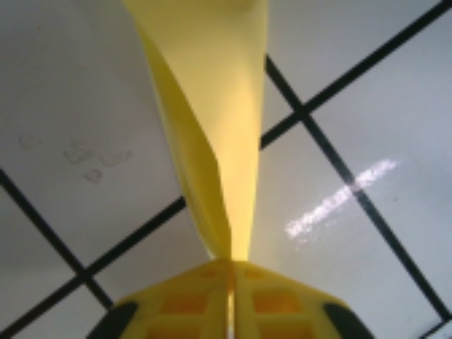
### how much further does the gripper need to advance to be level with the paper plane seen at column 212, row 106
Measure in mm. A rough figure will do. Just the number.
25

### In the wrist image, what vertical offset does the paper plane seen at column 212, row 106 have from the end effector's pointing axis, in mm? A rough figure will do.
up 50

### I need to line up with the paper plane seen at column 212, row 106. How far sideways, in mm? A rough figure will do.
left 6

